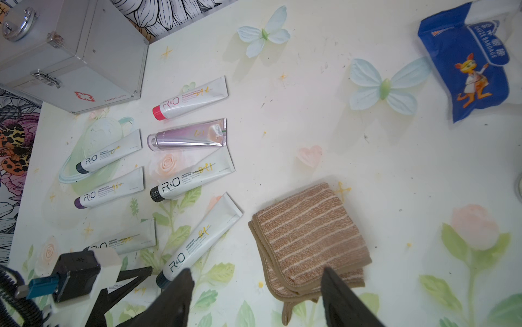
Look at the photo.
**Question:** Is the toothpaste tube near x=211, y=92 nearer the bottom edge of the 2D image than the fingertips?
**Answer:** no

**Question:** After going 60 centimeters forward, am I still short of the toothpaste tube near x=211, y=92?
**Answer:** no

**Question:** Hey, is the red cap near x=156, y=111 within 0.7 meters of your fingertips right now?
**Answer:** yes

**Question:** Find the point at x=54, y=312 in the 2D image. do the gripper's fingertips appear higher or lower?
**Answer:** higher

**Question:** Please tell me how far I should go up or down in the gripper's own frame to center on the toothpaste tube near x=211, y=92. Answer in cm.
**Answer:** up 4.9 centimeters

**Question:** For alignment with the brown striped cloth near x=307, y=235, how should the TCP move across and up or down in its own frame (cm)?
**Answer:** right 6.7 centimeters, down 10.0 centimeters

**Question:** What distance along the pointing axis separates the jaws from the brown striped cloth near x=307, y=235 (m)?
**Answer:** 0.123 meters

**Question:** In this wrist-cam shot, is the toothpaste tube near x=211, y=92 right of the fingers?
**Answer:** no

